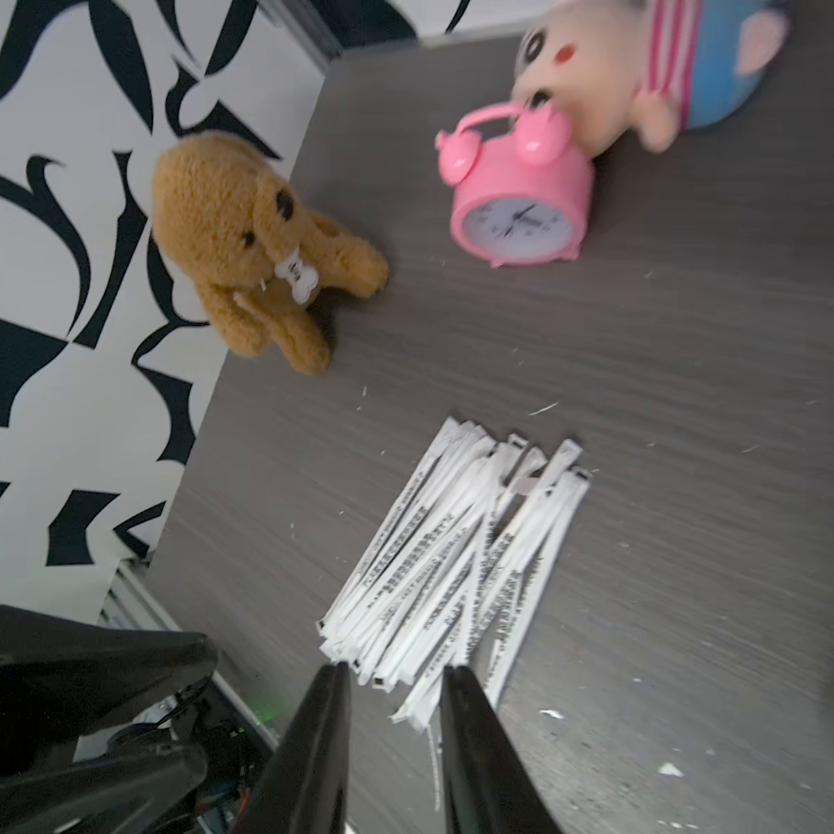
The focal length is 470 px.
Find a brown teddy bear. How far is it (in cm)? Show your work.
Position in the image: (258, 250)
Opposite edges: (205, 308), (296, 199)
Span in the image = sqrt((296 - 205)^2 + (308 - 199)^2) = 142 px
Actual span ≈ 11.4 cm
Depth = focal length * actual span / span in the image = 470 * 11.4 / 142 = 37.7 cm
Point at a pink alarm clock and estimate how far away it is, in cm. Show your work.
Position in the image: (522, 178)
Opposite edges: (455, 192), (593, 173)
Span in the image = sqrt((593 - 455)^2 + (192 - 173)^2) = 139 px
Actual span ≈ 9.7 cm
Depth = focal length * actual span / span in the image = 470 * 9.7 / 139 = 32.8 cm
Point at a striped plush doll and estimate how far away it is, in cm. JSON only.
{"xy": [652, 64], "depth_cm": 31.5}
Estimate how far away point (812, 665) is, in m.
0.27
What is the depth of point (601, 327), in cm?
37.4
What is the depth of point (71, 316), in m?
0.53
